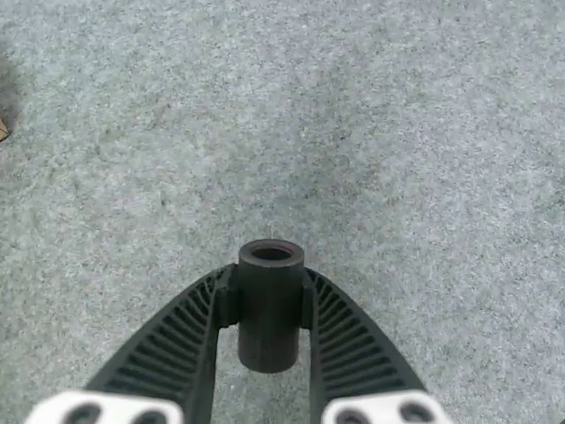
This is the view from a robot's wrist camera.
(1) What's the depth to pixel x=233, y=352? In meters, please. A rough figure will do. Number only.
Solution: 0.27
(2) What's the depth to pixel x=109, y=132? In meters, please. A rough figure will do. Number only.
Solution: 0.32
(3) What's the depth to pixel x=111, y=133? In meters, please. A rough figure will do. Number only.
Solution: 0.32
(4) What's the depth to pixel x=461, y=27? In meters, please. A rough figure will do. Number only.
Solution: 0.34
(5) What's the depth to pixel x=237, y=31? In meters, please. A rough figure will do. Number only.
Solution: 0.34
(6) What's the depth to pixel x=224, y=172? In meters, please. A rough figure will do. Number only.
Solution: 0.31
